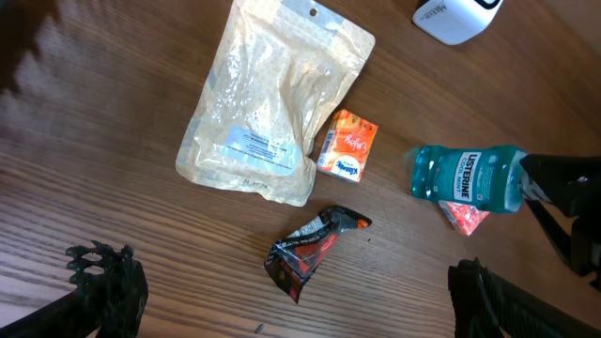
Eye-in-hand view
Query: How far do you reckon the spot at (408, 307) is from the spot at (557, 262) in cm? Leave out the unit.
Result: 35.5
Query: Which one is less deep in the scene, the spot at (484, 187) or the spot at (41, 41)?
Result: spot at (41, 41)
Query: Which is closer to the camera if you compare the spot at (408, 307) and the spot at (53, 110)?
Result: spot at (53, 110)
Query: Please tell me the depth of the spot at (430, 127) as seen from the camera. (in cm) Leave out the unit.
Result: 43.4
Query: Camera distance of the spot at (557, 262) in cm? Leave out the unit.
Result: 56.8
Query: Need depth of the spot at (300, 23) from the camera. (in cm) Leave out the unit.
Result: 33.2
